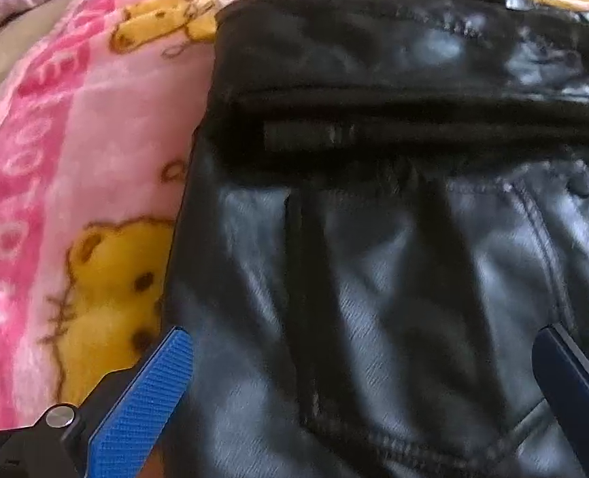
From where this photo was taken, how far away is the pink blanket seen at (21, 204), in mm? 259 mm
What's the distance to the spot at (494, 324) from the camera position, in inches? 6.5 in
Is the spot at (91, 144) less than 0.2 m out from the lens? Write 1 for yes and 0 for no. 0
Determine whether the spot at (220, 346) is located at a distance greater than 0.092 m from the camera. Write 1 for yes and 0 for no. 1
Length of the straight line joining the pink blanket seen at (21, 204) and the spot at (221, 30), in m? 0.205 m
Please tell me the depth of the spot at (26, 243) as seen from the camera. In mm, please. 240 mm
